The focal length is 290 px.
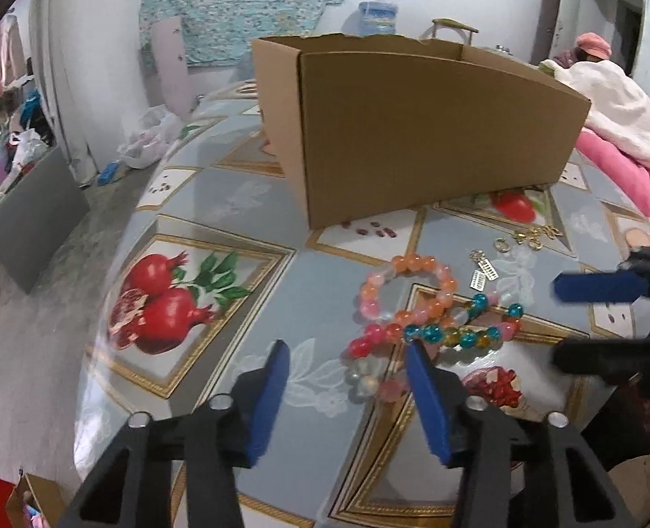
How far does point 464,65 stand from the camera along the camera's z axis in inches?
4.64

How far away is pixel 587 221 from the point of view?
0.20m

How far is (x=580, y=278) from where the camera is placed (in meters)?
0.10

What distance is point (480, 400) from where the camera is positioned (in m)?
0.07

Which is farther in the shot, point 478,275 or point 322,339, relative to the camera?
point 478,275

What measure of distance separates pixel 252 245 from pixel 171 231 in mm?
72

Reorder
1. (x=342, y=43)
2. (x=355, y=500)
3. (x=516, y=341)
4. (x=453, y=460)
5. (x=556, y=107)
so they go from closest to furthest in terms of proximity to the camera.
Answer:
(x=453, y=460) → (x=355, y=500) → (x=516, y=341) → (x=556, y=107) → (x=342, y=43)

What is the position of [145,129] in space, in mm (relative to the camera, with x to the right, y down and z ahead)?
(-1022, -767, 1263)

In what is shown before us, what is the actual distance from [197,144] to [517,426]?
1.195 ft

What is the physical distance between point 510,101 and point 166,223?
268 millimetres

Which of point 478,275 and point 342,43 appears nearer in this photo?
point 478,275

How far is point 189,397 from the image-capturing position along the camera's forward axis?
0.392 feet

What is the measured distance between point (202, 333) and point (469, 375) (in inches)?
5.48

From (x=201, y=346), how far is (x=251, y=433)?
0.08 metres

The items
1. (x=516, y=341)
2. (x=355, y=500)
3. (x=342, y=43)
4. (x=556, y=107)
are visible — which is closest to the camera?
(x=355, y=500)

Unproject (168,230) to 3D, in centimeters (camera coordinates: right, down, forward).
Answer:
(-12.0, -2.7, 19.7)

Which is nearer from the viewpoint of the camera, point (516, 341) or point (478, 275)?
point (516, 341)

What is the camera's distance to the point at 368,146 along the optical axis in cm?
15.0

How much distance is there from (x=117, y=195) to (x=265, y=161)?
1309 millimetres

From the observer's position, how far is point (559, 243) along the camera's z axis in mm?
178

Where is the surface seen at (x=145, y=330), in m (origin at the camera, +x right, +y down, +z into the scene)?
(-0.107, 0.038, 0.143)

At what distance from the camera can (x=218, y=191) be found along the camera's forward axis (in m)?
0.23

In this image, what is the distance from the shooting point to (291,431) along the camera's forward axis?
0.11 meters
